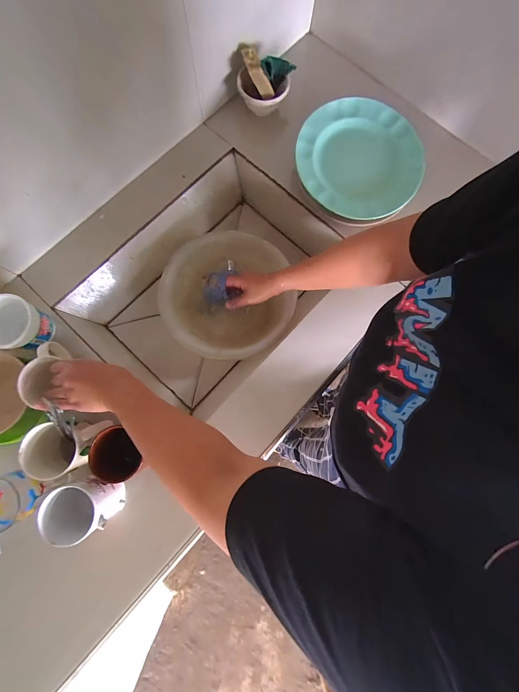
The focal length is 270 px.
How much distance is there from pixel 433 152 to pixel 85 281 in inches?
33.01

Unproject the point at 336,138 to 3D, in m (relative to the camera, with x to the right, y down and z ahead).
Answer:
(0.162, -0.435, 0.569)

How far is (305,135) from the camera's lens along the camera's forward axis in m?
0.564

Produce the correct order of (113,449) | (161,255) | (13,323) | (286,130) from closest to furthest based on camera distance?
1. (113,449)
2. (13,323)
3. (161,255)
4. (286,130)

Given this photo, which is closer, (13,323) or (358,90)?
(13,323)

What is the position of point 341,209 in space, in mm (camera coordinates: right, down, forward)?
(166, -276, 551)

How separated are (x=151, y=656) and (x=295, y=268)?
65.23 inches

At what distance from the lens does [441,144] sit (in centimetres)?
63.3

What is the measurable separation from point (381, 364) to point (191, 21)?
99.4 cm

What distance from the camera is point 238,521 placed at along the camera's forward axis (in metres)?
0.227

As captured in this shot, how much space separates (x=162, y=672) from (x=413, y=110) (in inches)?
83.38

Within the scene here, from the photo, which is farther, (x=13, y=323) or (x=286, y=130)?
(x=286, y=130)

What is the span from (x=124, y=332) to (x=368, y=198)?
0.609 metres

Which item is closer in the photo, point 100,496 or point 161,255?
point 100,496

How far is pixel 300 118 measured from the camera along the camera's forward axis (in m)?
0.703

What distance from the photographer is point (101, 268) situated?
57.2 centimetres

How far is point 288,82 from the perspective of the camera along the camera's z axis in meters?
0.574

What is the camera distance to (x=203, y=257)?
1.986ft

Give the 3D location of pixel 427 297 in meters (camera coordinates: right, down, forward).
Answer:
(0.164, -0.047, 0.265)

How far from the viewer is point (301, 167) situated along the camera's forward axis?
56.0cm

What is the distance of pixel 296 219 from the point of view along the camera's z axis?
0.638 meters

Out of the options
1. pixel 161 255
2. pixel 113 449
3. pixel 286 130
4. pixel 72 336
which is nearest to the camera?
pixel 113 449

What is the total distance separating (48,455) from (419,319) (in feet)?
1.801
